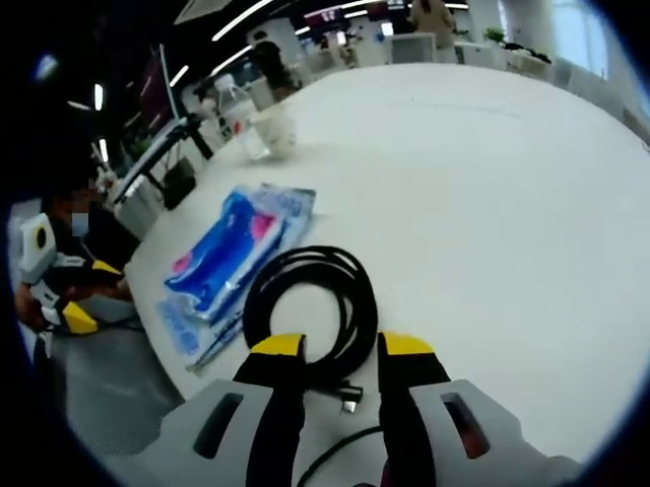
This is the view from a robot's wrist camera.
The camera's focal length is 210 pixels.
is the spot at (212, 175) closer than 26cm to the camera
nope
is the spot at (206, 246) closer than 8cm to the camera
nope
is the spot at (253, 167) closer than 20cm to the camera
nope
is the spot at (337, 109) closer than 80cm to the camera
yep
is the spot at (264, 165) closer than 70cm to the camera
yep
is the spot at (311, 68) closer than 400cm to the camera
yep
